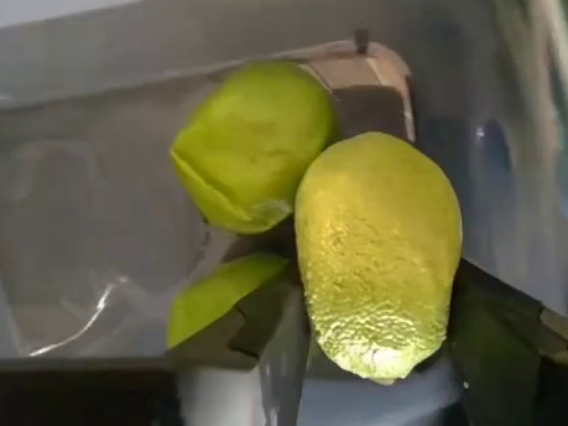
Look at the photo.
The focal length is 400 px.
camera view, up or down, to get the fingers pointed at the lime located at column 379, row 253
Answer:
Up, in the camera frame.
